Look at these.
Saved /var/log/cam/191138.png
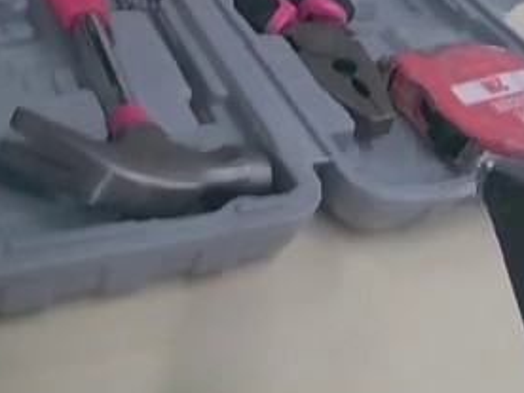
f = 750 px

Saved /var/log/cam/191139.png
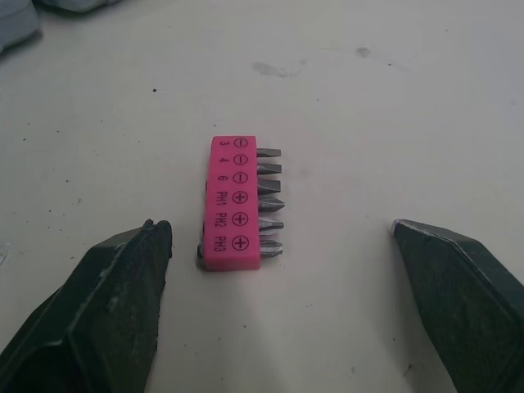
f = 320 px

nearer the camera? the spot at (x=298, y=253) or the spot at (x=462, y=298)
the spot at (x=462, y=298)
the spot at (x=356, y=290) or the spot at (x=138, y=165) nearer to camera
the spot at (x=356, y=290)
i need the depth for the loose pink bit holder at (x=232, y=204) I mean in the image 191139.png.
~3.8 in
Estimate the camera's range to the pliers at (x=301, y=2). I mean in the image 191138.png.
~11.2 in
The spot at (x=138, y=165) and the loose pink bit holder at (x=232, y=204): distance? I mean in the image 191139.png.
~1.7 in
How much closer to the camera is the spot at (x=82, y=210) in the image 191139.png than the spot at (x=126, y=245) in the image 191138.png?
3.1 in
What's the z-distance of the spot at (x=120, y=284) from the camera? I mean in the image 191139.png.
~2.5 in
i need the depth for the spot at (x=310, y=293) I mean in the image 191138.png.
~8.4 in
